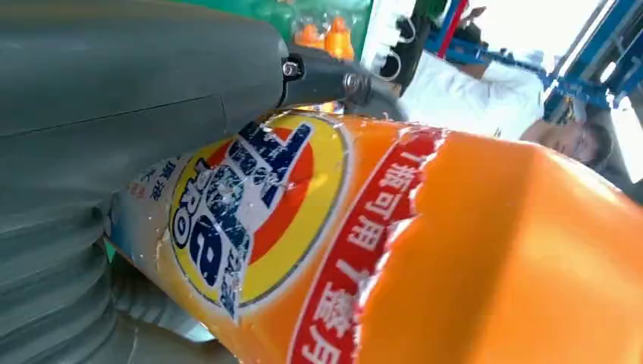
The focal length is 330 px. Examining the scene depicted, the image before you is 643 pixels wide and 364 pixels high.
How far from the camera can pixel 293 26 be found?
534 millimetres

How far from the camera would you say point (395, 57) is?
0.933 m
